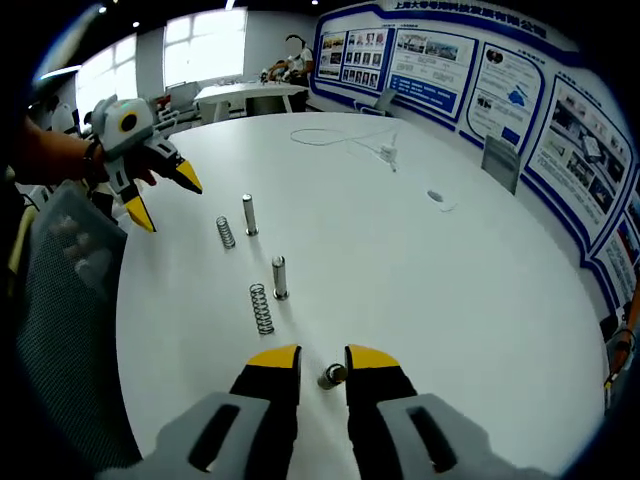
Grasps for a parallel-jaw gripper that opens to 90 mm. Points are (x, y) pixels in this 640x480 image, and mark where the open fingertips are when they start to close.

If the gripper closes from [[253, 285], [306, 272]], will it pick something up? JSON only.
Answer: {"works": true}

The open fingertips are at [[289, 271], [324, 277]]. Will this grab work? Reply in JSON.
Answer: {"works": false, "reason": "finger_hits_object"}

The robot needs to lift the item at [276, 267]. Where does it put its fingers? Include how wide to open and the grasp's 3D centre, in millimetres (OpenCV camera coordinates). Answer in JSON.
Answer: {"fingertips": [[265, 269], [294, 291]], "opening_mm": 38, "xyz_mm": [-42, 31, 197]}

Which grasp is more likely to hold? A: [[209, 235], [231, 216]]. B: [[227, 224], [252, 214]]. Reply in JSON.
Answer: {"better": "A", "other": "finger_hits_object"}

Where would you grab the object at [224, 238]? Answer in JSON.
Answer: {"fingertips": [[211, 232], [233, 221]]}

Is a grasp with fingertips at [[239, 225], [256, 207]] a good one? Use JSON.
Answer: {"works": true}

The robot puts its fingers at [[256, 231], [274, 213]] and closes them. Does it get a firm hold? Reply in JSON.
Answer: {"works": false, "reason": "misses"}

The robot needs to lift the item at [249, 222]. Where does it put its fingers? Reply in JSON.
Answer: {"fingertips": [[235, 218], [264, 214]]}

